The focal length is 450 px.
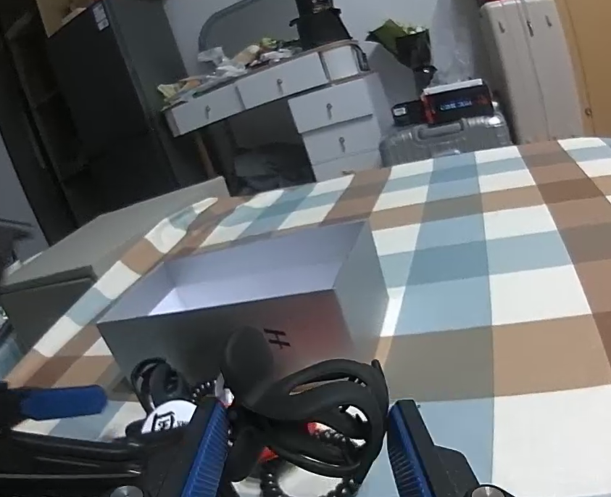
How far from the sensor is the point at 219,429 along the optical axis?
0.104 m

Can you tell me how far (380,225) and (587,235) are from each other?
217 millimetres

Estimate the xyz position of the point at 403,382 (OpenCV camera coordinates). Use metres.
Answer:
(0.054, 0.073, 0.234)

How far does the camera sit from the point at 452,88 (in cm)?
141.9

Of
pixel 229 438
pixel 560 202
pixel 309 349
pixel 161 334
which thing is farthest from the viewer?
pixel 560 202

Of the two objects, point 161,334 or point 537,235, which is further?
point 537,235

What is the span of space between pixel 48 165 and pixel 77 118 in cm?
50.6

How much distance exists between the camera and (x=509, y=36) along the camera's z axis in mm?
1402

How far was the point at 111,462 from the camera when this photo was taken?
0.472 feet

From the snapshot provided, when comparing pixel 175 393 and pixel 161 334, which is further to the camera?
pixel 161 334

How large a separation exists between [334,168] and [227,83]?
0.611 m

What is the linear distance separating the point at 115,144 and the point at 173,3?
0.889m

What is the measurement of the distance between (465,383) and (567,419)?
2.38 inches

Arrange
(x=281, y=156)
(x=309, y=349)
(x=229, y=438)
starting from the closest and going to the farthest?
(x=229, y=438)
(x=309, y=349)
(x=281, y=156)

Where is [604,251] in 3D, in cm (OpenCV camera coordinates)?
(22.1, -0.3, 27.8)

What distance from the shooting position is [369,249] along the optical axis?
0.946 ft

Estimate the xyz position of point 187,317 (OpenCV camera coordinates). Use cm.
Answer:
(-7.1, 4.0, 25.9)

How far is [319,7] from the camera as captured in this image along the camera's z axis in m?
1.670

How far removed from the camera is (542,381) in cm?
19.5

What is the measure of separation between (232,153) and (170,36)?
0.793 meters

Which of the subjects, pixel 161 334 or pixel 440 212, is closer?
pixel 161 334

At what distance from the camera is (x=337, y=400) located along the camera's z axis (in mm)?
116

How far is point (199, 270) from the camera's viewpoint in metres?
0.363
